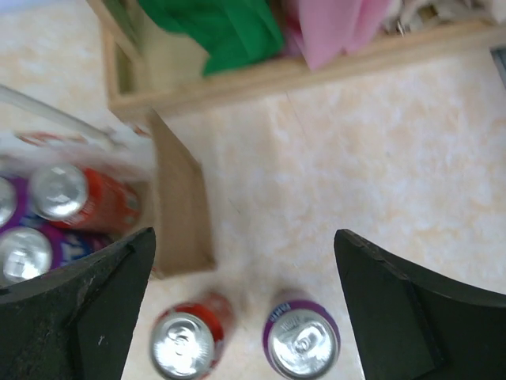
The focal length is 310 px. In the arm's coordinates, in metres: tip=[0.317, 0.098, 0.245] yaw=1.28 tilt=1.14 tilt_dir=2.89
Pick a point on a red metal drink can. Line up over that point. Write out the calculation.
Red metal drink can: pixel (76, 198)
Going straight down, the gripper lands at: (265, 260)
Gap right in the picture ≈ -0.168 m
Gap up in the picture ≈ 0.050 m
Picture right, in the arm's axes = (cos(yaw), sin(yaw)) = (cos(1.28), sin(1.28)) = (0.287, 0.958)
Picture up, in the arm's axes = (-sin(yaw), cos(yaw)) = (-0.958, 0.287)
Move = gap right × picture right + gap up × picture up = -0.168 × (0.287, 0.958) + 0.050 × (-0.958, 0.287) = (-0.096, -0.147) m
New position = tip + move = (0.317, 0.098) + (-0.096, -0.147) = (0.221, -0.049) m
Distance to move = √((-0.096)² + (-0.147)²) = 0.176 m
Lined up before the move (within 0.02 m)? 0.176 ≥ 0.02, so no
